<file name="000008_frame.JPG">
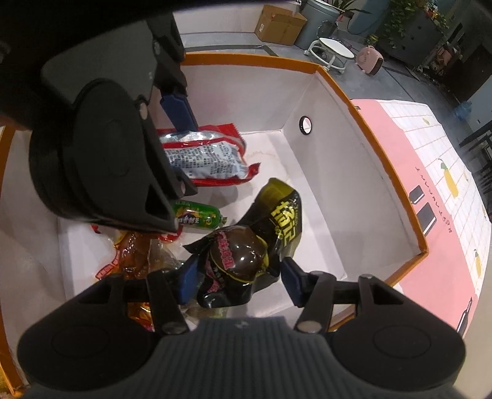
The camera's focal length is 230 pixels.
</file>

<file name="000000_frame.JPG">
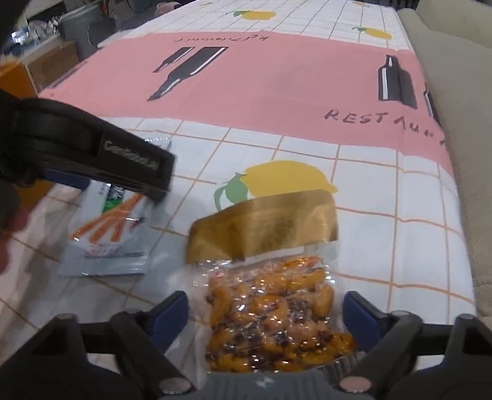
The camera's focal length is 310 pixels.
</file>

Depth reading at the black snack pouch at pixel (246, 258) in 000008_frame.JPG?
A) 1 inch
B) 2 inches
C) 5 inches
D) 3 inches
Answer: C)
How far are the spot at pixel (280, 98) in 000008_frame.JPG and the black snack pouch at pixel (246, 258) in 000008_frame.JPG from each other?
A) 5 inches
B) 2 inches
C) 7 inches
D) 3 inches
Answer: C)
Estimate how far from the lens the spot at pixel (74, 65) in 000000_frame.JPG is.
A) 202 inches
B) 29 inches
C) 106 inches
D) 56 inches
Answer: D)
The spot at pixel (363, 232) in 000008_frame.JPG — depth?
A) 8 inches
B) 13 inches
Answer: A)
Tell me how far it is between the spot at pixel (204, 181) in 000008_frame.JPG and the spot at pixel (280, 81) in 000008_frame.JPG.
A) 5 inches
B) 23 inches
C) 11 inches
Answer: A)
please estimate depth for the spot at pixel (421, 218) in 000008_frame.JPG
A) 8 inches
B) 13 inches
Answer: B)
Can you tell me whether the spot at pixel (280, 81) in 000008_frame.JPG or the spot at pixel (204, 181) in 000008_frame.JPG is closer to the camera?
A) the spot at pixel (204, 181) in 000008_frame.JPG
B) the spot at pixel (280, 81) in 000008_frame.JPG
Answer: A)
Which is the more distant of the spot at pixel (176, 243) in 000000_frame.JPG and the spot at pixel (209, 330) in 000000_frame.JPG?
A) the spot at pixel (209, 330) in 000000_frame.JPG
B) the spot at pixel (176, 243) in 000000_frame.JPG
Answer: B)
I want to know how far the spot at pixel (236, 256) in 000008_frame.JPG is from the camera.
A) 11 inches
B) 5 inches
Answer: B)
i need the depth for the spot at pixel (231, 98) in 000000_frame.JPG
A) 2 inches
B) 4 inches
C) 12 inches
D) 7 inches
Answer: C)
